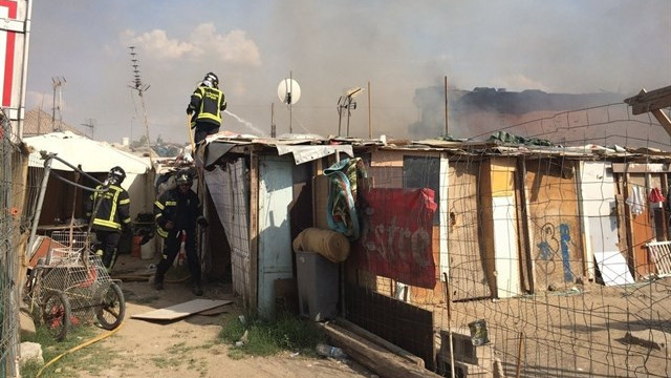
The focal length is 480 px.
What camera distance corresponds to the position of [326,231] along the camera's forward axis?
600 centimetres

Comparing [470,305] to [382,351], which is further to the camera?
[470,305]

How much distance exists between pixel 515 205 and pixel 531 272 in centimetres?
132

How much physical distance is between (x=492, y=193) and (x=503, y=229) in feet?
2.48

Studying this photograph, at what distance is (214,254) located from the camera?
9.56 metres

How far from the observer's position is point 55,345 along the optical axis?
564 cm

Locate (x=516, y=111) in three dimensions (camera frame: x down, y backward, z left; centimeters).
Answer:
(-461, -2855, -1082)

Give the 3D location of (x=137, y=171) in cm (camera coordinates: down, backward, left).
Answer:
(-51, -1410, 584)

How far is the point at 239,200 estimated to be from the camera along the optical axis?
24.3 ft

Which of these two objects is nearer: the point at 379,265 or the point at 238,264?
the point at 379,265

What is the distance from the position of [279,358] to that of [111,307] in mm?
2631

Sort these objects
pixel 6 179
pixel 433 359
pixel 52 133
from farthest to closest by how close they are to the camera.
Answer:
1. pixel 52 133
2. pixel 433 359
3. pixel 6 179

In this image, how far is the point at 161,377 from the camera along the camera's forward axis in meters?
4.98

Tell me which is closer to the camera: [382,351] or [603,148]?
[382,351]

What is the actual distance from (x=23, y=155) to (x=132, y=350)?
8.37 feet

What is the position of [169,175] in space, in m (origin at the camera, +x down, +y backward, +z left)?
(-0.32, -11.53, 4.02)

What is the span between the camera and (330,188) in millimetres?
5969

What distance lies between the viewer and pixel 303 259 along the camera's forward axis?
247 inches

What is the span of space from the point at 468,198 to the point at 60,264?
21.6 ft

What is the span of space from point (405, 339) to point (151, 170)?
440 inches

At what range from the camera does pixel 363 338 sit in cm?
549

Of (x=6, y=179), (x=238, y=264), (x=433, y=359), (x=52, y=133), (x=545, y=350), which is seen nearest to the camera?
(x=6, y=179)

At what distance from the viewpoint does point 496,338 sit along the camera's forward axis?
604 cm
